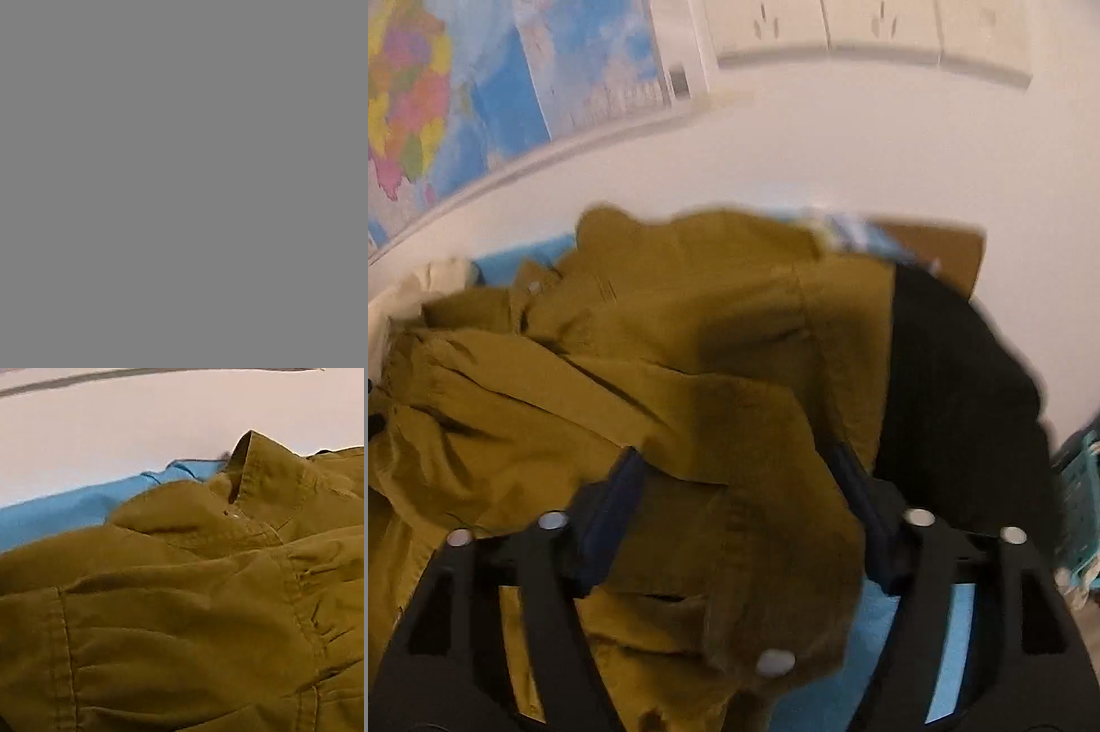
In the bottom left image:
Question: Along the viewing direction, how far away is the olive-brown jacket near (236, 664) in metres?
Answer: 0.149

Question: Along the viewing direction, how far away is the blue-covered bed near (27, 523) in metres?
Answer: 0.273

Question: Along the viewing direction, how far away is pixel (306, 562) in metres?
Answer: 0.183

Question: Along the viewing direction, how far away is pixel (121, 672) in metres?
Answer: 0.137

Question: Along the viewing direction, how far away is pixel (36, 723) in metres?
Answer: 0.124

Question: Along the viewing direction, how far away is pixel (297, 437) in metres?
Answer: 0.367

